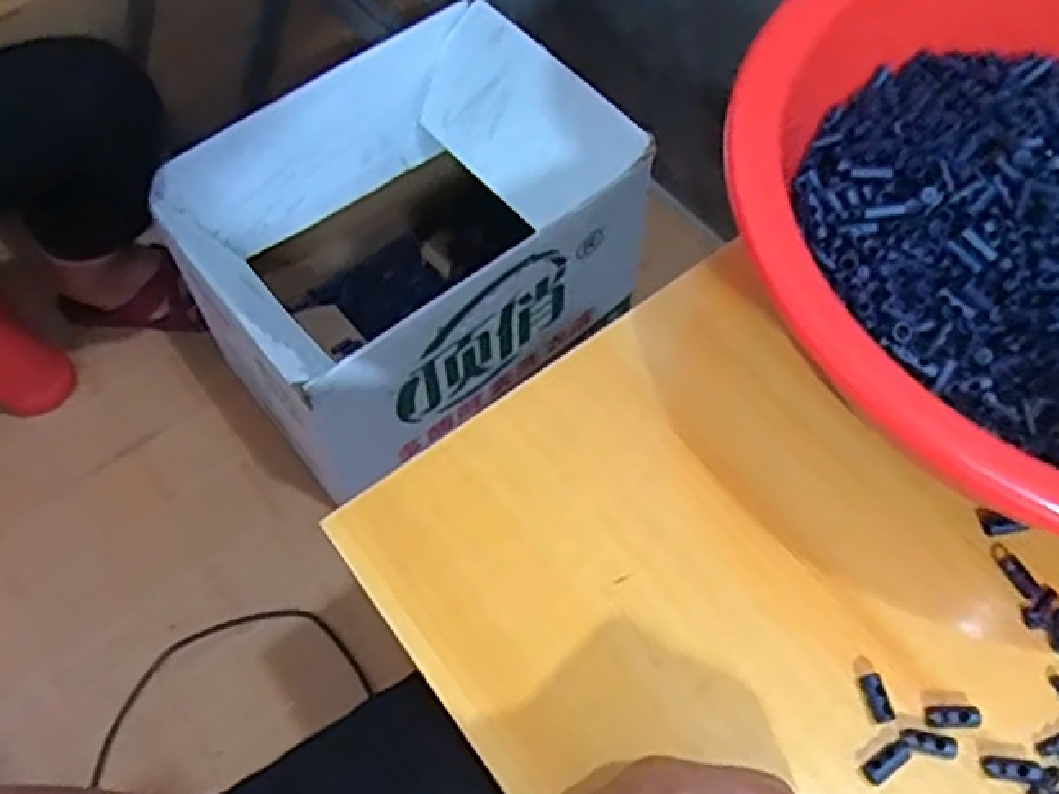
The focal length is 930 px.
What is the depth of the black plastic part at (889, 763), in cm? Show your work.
Edges: (866, 779), (907, 743)
Real size: about 2.1 cm
Size in the image = sqrt((907 - 866)^2 + (779 - 743)^2) = 55 px
Distance from the camera = focal length * real size / size in the image = 930 * 2.1 / 55 = 35.5 cm
